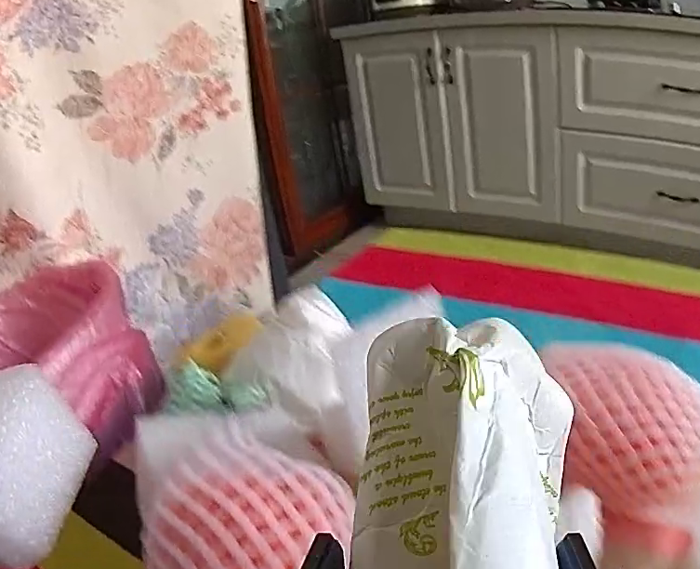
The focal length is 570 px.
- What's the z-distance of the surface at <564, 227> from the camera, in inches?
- 69 in
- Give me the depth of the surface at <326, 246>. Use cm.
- 221 cm
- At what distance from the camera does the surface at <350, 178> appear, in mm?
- 2397 mm
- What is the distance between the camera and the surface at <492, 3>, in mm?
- 1753 mm
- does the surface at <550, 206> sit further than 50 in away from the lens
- yes
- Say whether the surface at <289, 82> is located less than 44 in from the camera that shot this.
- no
